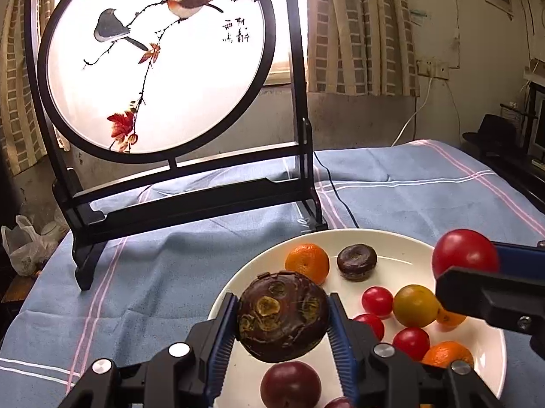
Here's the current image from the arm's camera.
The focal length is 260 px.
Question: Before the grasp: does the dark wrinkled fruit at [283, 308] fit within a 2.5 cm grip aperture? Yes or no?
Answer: no

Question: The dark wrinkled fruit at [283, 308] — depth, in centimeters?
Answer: 10 cm

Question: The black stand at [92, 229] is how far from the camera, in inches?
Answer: 13 in

